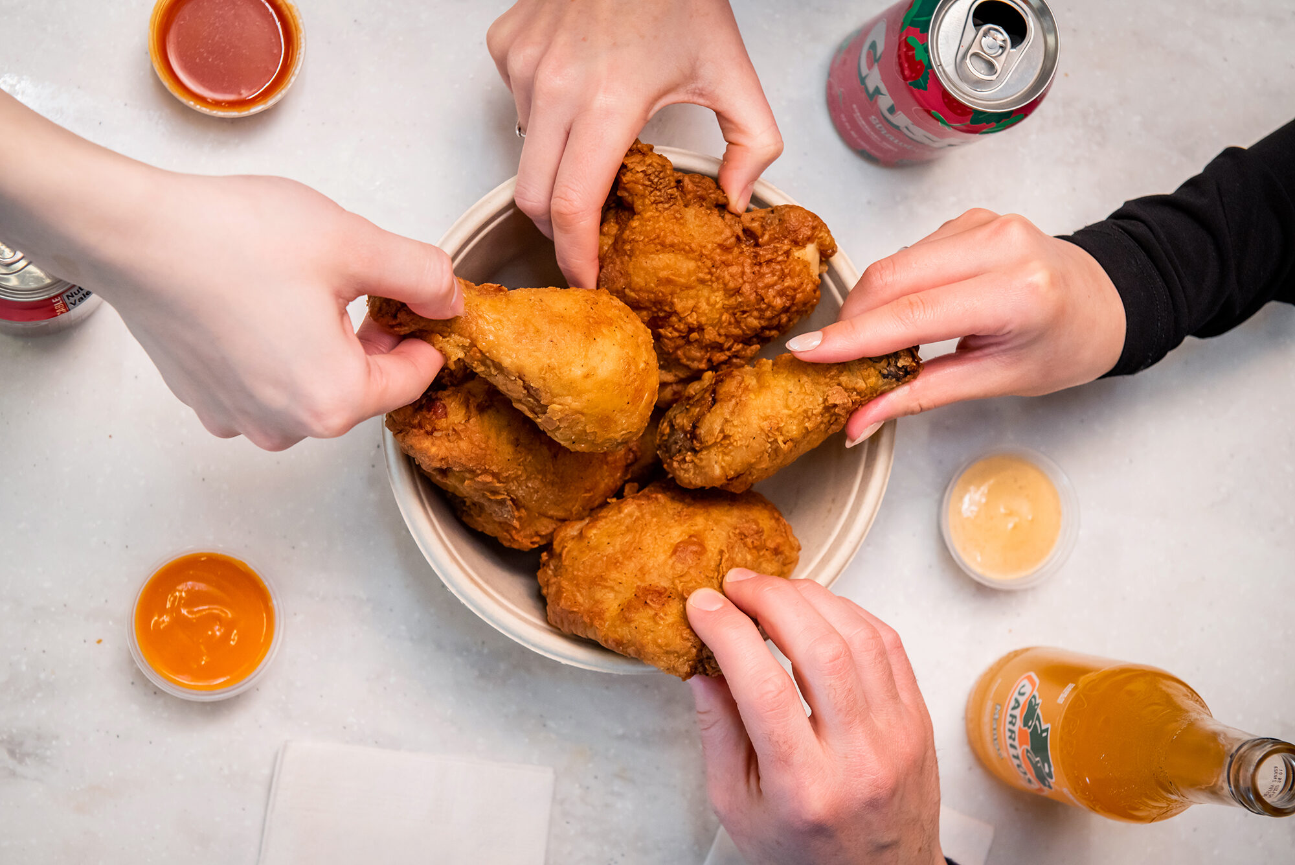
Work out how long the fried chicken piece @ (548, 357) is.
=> roughly 109mm
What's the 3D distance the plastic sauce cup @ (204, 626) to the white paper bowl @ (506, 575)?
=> roughly 152mm
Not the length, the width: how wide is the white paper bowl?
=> roughly 210mm
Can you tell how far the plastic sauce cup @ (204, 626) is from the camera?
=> roughly 506mm
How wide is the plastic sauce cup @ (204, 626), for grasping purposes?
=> roughly 71mm
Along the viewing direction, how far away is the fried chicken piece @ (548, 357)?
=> roughly 388mm
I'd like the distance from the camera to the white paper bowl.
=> roughly 470mm
